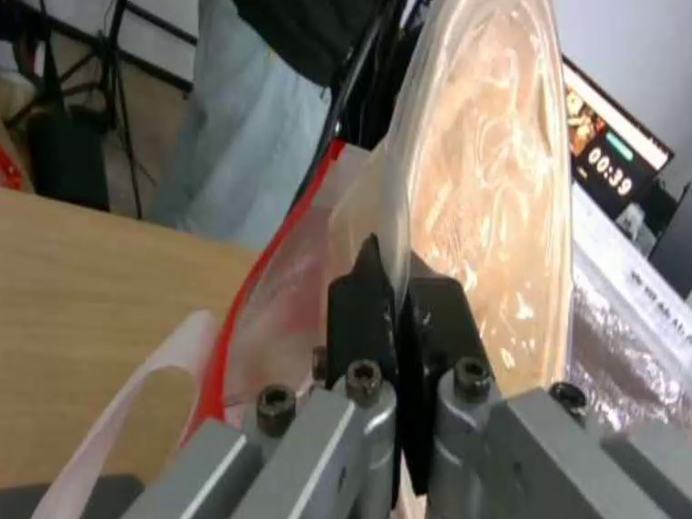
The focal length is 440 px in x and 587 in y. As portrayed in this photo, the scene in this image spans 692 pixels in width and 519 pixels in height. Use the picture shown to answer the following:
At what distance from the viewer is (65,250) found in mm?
457

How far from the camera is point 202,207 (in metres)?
1.04

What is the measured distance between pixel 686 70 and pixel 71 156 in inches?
181.16

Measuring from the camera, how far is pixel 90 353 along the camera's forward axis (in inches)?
15.86

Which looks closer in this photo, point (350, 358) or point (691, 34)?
point (350, 358)

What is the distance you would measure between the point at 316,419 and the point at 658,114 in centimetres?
489.7

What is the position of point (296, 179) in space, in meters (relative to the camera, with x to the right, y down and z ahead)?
(-0.118, -0.142, 1.045)

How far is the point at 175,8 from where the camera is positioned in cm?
239.6

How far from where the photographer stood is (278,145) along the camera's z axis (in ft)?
3.25

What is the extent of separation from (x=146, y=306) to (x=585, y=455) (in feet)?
1.57

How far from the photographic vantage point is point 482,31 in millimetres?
169

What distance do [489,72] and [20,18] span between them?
86.91 inches

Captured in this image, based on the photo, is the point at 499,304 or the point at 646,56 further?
the point at 646,56

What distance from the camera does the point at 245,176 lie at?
100.6 centimetres

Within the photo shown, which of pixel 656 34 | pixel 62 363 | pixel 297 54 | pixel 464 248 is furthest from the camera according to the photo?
pixel 656 34

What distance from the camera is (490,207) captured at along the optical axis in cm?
19.9

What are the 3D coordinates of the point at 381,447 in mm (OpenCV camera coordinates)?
(7, 30, 93)

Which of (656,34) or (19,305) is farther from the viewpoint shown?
(656,34)

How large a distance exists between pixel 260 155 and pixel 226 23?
0.21 m

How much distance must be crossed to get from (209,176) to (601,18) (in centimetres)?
344.4

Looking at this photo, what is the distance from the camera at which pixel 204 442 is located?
0.08 metres

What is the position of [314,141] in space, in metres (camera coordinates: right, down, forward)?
(-0.075, -0.208, 1.040)

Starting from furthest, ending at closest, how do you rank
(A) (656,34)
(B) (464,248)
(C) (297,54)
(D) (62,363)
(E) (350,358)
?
1. (A) (656,34)
2. (C) (297,54)
3. (D) (62,363)
4. (B) (464,248)
5. (E) (350,358)
